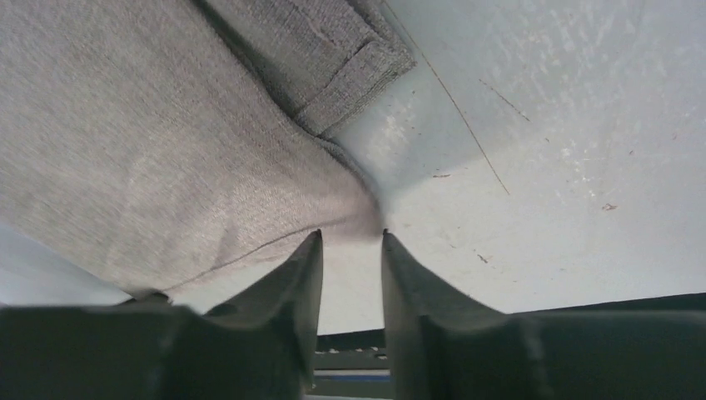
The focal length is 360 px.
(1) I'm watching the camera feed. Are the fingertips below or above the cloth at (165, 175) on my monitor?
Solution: Below
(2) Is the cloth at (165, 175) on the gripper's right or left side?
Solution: Left
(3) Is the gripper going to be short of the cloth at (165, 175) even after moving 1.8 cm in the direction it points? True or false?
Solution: True
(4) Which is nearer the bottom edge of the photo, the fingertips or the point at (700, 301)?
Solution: The point at (700, 301)
